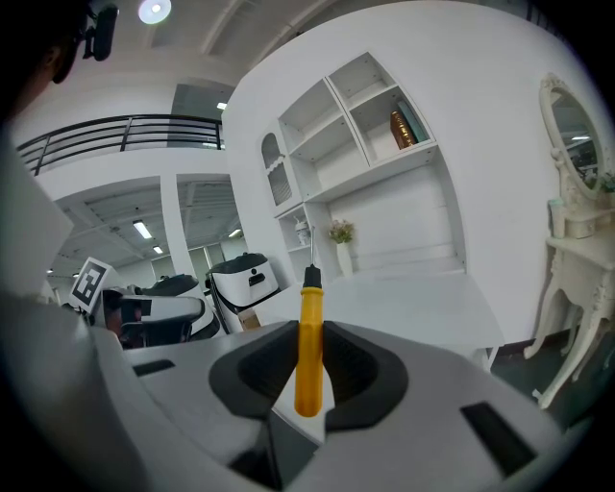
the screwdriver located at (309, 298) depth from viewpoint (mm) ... 112
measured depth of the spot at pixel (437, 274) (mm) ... 495
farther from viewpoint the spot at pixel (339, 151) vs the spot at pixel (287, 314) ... spot at pixel (339, 151)
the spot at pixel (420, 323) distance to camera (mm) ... 312
